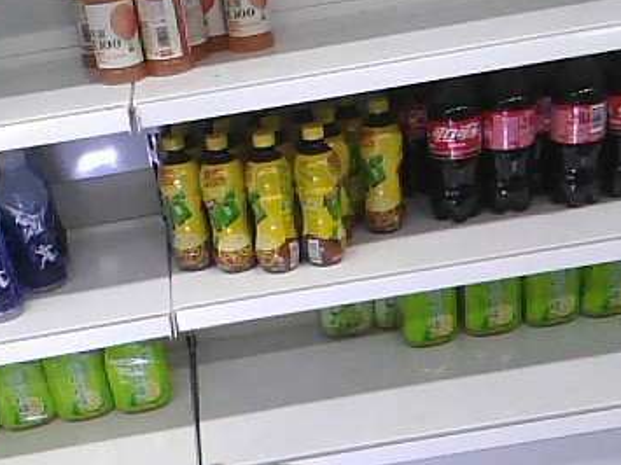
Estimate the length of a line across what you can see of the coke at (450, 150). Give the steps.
Actual size: about 7.4 cm
Opposite edges: (429, 151), (480, 149)
Apparent size = sqrt((480 - 429)^2 + (151 - 149)^2) = 51 px
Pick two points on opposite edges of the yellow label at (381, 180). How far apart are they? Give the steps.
Actual size: about 12.8 cm
Opposite edges: (381, 128), (381, 212)
Apparent size = 212 - 128 = 84 px
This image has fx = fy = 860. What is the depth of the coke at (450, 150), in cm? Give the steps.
Depth = focal length * actual size / apparent size = 860 * 7.4 / 51 = 124.8 cm
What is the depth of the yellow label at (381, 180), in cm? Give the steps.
Depth = focal length * actual size / apparent size = 860 * 12.8 / 84 = 131.0 cm
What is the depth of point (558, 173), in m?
1.31
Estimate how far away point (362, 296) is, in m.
1.22
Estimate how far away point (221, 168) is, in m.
1.21
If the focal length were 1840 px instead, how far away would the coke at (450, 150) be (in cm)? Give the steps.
Depth = focal length * actual size / apparent size = 1840 * 7.4 / 51 = 267.0 cm
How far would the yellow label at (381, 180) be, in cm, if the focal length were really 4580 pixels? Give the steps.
Depth = focal length * actual size / apparent size = 4580 * 12.8 / 84 = 697.9 cm
